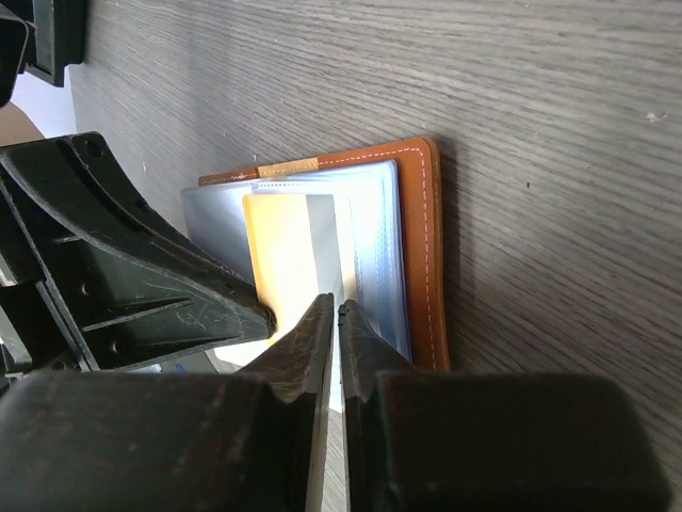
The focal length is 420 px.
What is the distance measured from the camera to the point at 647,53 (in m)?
0.078

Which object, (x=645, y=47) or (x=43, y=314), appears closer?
(x=645, y=47)

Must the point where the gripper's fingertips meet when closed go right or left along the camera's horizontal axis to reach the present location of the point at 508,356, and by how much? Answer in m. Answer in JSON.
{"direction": "right", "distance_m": 0.048}

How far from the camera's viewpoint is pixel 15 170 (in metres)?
0.150

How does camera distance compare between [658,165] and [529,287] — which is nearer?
[658,165]

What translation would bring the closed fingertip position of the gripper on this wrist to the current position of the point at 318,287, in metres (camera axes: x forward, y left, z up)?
(0.008, 0.006, 0.006)

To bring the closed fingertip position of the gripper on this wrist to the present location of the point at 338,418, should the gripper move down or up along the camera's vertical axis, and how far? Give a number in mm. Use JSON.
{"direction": "down", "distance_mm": 55}

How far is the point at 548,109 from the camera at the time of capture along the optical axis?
0.093 m

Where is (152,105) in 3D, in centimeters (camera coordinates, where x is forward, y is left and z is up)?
(30.3, 13.9, 11.0)

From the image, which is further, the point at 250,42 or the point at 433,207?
the point at 250,42

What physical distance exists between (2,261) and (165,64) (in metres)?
0.173

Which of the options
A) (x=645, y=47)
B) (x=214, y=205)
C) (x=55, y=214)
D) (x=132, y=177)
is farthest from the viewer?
(x=132, y=177)

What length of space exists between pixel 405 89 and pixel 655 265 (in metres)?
0.079

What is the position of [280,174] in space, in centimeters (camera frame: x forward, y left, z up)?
(17.2, 2.6, 3.3)

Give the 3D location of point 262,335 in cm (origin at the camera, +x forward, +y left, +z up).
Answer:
(18.0, 3.4, -3.4)

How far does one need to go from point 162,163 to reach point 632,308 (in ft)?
1.012

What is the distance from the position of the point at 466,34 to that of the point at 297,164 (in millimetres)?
79

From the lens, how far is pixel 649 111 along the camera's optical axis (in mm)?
79

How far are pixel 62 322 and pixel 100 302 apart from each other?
0.64 inches

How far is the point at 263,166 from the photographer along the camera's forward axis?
0.180 meters

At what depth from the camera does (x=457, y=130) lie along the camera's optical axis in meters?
0.112

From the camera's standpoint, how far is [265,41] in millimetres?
175

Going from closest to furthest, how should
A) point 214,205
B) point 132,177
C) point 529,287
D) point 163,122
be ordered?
point 529,287
point 214,205
point 163,122
point 132,177

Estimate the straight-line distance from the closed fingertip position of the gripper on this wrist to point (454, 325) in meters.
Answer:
0.044

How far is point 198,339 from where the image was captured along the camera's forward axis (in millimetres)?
186

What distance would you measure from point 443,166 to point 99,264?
147 millimetres

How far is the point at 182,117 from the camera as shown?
26.4 centimetres
